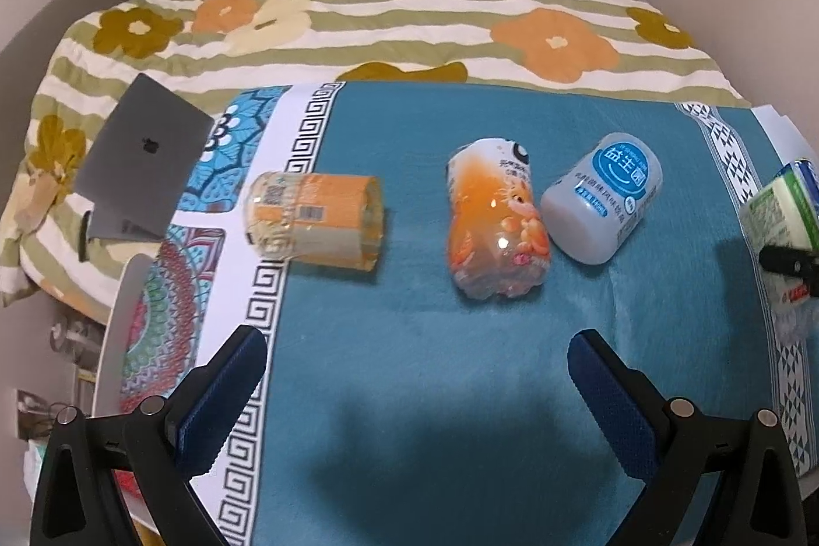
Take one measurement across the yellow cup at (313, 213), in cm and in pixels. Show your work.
True span ≈ 5.5 cm
Opposite edges: (311, 265), (315, 173)
Span in pixels = √((315 - 311)² + (265 - 173)²) = 92 px
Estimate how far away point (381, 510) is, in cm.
16.0
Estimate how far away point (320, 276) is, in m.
0.237
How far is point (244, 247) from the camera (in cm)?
25.0
